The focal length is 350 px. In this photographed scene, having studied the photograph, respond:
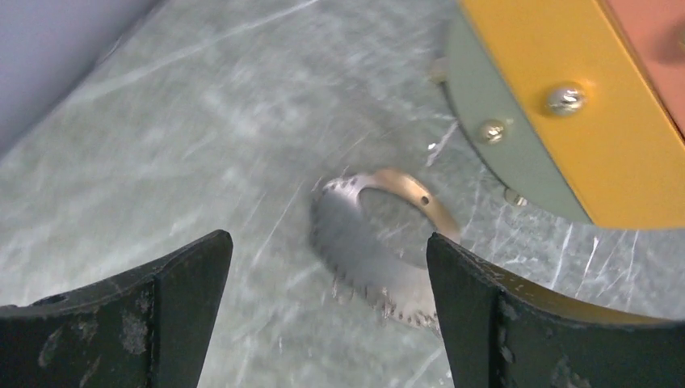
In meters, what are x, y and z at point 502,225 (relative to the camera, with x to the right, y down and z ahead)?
(0.171, 0.031, 0.369)

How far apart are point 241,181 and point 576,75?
10.25 inches

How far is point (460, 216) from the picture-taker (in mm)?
356

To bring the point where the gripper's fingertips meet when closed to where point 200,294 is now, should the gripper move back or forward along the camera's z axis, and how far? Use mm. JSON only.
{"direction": "back", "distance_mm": 32}

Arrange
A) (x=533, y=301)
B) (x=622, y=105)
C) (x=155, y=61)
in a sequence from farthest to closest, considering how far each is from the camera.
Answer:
(x=155, y=61)
(x=622, y=105)
(x=533, y=301)

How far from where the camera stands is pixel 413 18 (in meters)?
0.375

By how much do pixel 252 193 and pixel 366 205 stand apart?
105 millimetres

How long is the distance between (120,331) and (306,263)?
233mm

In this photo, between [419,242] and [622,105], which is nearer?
[622,105]

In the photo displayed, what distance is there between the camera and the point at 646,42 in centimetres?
19.2

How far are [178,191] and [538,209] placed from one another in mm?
367

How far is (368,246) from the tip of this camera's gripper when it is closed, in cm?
17.9

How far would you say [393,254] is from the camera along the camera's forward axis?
330 millimetres

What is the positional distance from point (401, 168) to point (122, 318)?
29.4 centimetres

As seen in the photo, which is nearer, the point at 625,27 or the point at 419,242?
the point at 625,27

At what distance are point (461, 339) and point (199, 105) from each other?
0.279m

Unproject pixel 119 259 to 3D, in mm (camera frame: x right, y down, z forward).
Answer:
(-171, 48, 266)

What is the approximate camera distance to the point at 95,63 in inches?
11.18

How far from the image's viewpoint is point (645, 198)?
9.37 inches

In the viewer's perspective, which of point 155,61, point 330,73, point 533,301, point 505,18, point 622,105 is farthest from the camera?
point 330,73

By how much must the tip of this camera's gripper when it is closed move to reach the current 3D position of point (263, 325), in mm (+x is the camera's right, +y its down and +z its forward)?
(-58, 89, 139)

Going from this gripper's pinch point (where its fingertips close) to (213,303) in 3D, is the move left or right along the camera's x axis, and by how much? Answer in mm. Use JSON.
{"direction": "left", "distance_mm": 42}

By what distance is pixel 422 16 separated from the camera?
1.243 feet

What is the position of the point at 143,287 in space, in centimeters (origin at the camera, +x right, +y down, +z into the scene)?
(-4.9, 2.3, 8.6)

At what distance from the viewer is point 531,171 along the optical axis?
307 mm

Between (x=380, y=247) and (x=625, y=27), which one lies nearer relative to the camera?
(x=625, y=27)

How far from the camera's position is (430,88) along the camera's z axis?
0.368 meters
